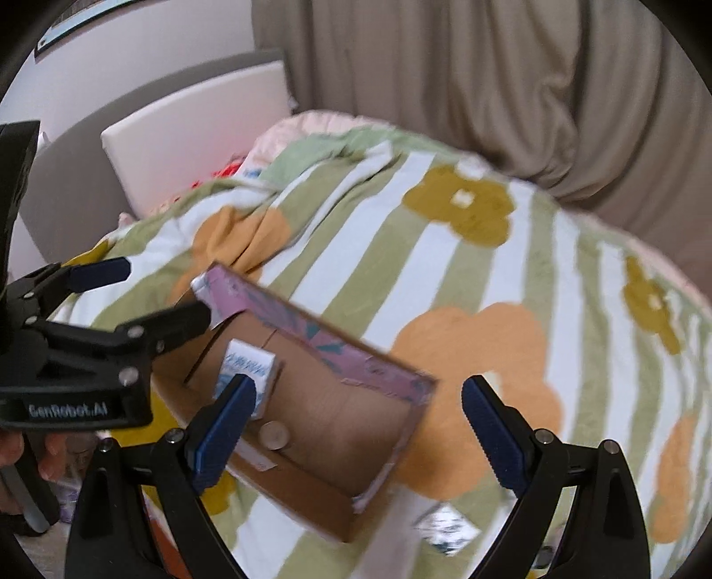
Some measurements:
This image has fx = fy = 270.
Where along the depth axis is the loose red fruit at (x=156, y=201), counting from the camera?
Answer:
I don't see a loose red fruit.
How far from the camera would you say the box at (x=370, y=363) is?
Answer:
10.3 inches.
